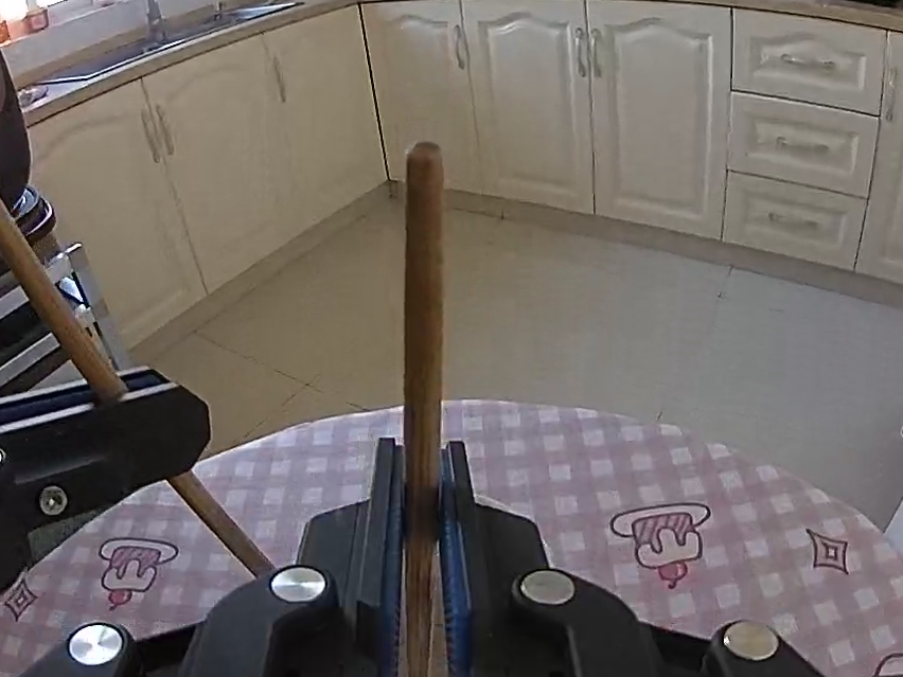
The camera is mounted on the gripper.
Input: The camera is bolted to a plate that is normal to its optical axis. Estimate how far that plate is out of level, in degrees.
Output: 53 deg
